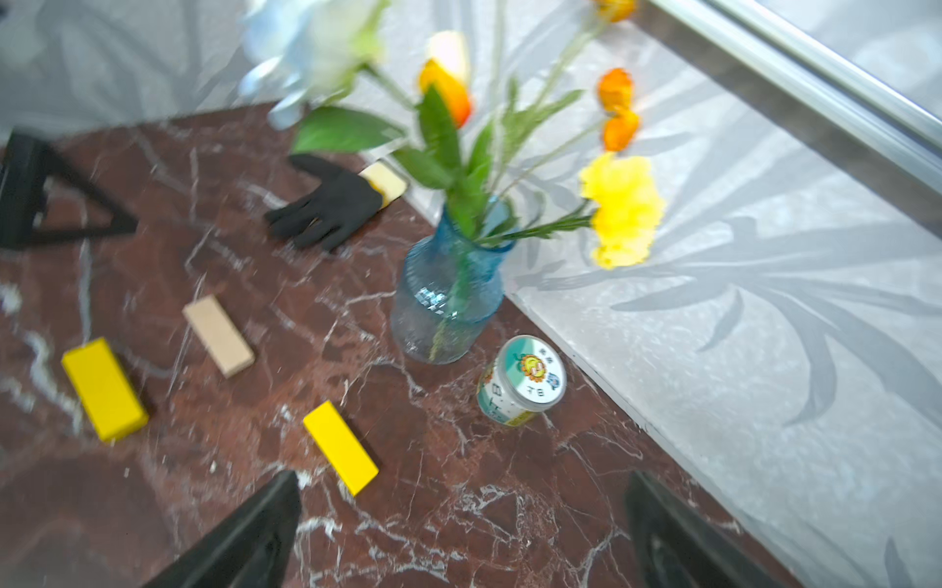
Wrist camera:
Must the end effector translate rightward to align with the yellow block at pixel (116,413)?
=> No
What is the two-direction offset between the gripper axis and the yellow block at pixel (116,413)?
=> The in-plane displacement from the gripper axis to the yellow block at pixel (116,413) amounts to 0.315m left and 0.135m down.
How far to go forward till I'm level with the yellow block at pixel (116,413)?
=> Moving straight along its axis, the tool tip reaches the level of the yellow block at pixel (116,413) after 0.157m.
